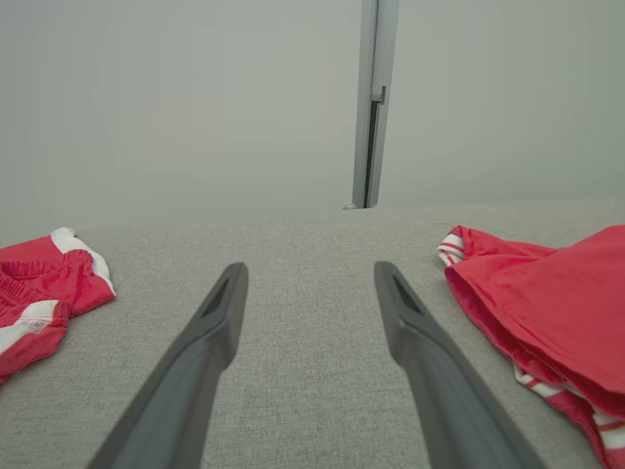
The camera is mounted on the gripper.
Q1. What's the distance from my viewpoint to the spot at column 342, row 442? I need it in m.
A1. 0.173 m

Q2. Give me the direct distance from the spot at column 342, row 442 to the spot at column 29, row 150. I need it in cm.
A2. 84.9 cm

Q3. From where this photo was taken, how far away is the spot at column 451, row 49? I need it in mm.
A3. 647 mm

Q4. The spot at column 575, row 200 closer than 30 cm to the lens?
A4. no

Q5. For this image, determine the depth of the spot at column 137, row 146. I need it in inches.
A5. 27.4 in

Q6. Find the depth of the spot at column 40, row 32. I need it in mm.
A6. 583 mm

